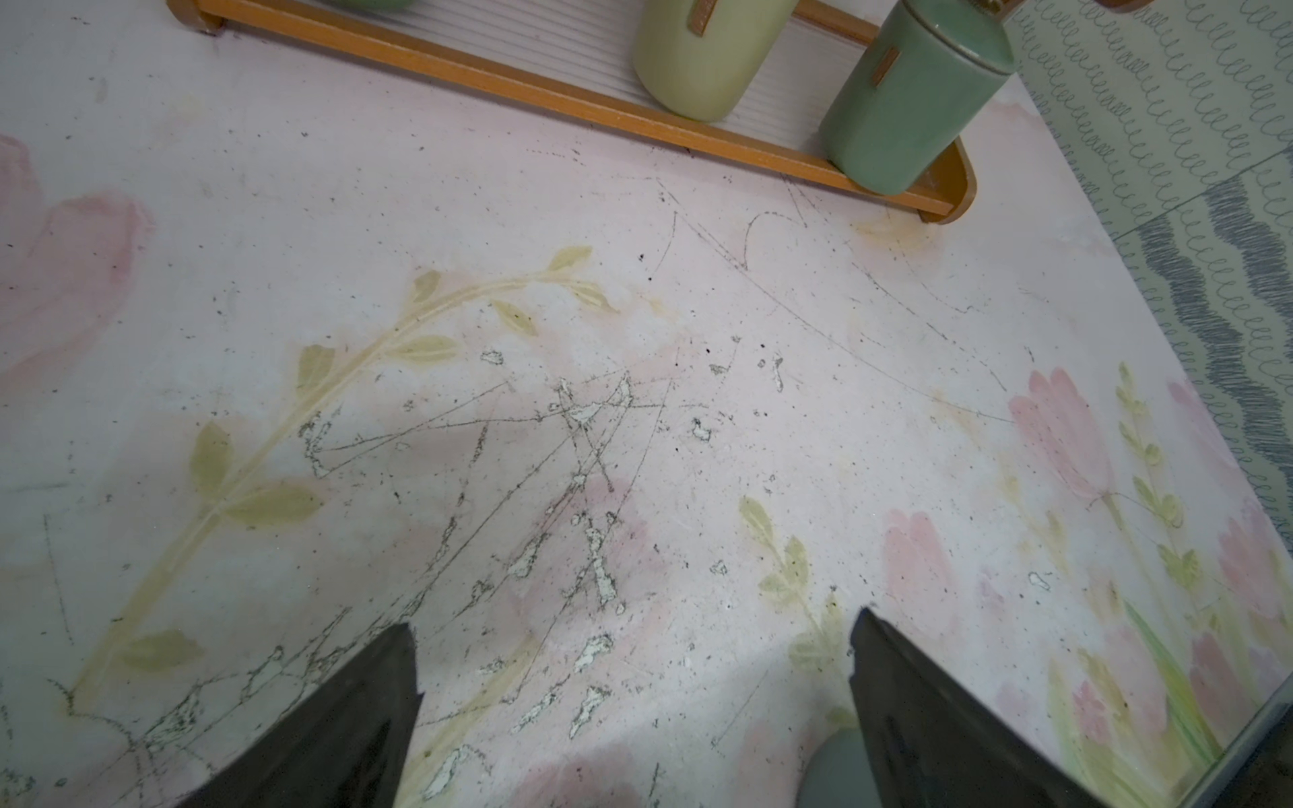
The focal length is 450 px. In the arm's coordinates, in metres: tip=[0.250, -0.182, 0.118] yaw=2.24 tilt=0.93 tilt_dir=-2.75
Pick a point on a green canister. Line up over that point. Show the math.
Green canister: pixel (936, 62)
Spot straight below the gripper: (549, 627)
Gap right in the picture ≈ 0.178 m
Gap up in the picture ≈ 0.267 m
Picture right, in the arm's axes = (cos(yaw), sin(yaw)) = (cos(2.24), sin(2.24)) = (-0.620, 0.784)
Picture up, in the arm's axes = (-sin(yaw), cos(yaw)) = (-0.784, -0.620)
Move = gap right × picture right + gap up × picture up = 0.178 × (-0.620, 0.784) + 0.267 × (-0.784, -0.620) = (-0.320, -0.026) m
Goal = tip + move = (0.250, -0.182) + (-0.320, -0.026) = (-0.070, -0.208) m
Length of the move = √((-0.320)² + (-0.026)²) = 0.321 m
Already lined up (within 0.02 m)? 0.321 ≥ 0.02, so no
